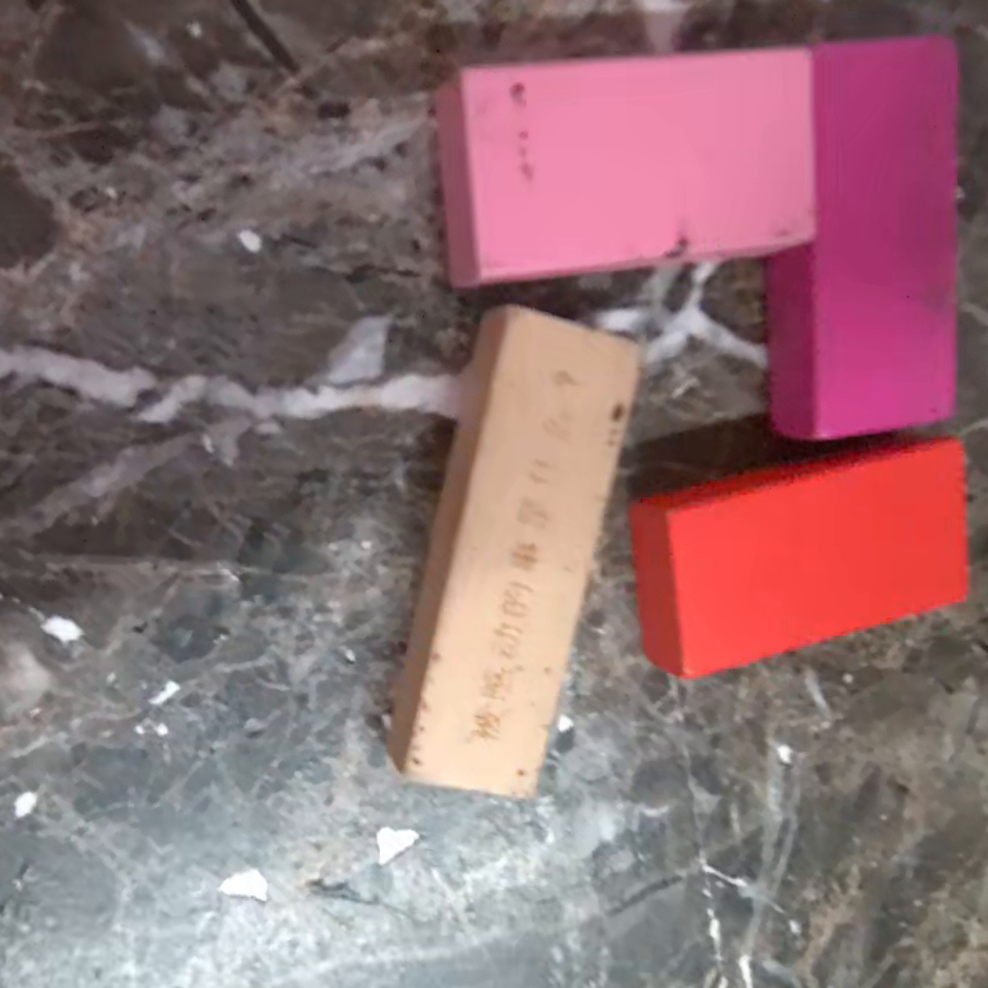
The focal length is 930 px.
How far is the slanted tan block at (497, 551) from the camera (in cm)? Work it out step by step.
Actual span ≈ 2.8 cm
Edges: (430, 536), (592, 573)
Span in the image = √((592 - 430)² + (573 - 536)²) = 166 px
Depth = focal length × actual span / span in the image = 930 × 2.8 / 166 = 15.7 cm
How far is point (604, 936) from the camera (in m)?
0.189
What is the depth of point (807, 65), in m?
0.152
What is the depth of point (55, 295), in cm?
14.5
